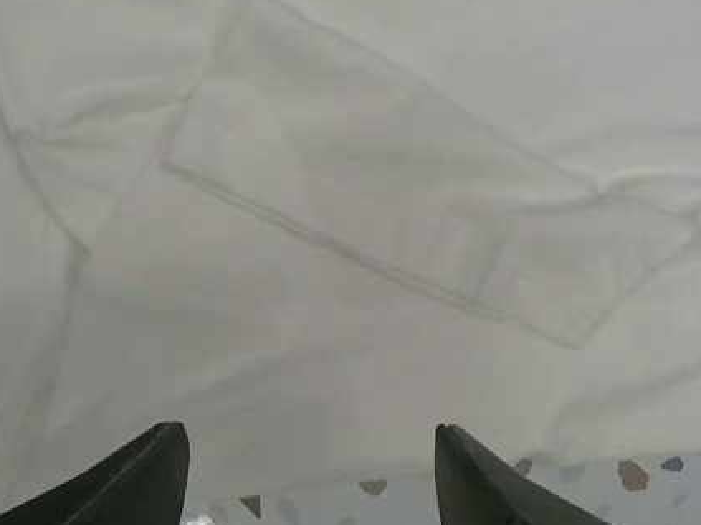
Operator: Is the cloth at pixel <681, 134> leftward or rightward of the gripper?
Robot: Right
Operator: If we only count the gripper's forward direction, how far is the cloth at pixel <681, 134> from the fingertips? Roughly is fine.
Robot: 6 inches
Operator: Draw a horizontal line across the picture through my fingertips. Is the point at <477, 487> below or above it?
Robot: Below
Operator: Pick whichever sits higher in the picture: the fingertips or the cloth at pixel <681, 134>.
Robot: The cloth at pixel <681, 134>
